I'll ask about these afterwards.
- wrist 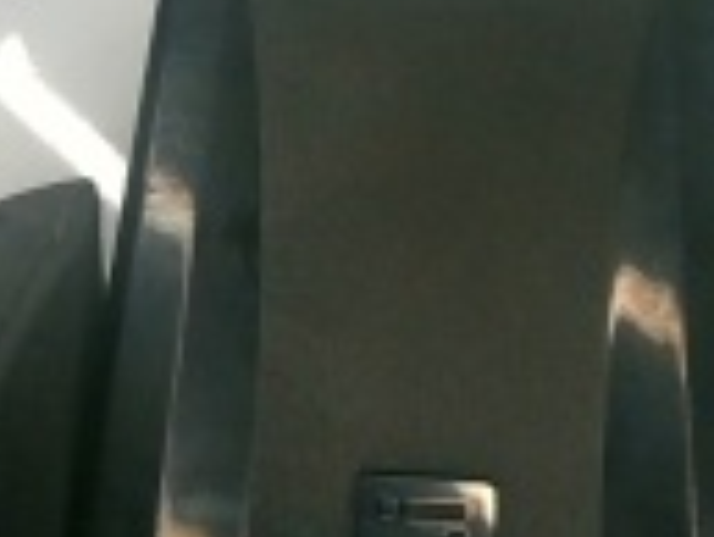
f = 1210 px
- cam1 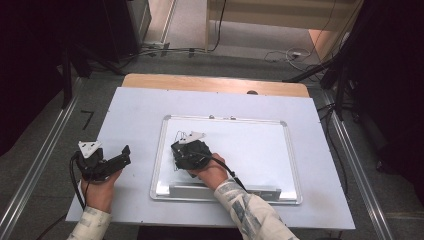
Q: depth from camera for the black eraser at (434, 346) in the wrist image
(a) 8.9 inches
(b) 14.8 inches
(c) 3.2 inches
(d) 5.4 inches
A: (c)
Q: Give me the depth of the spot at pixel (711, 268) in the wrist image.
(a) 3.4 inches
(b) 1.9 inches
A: (a)
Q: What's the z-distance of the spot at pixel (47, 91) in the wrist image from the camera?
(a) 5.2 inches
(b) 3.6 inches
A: (a)
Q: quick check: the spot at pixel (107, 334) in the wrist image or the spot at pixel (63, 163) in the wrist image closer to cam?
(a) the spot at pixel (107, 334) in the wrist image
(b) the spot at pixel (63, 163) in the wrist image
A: (a)
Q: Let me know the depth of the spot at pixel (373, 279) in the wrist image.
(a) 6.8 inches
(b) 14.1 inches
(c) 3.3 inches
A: (c)
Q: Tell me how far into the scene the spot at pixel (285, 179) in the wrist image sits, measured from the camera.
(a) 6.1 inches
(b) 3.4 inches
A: (b)
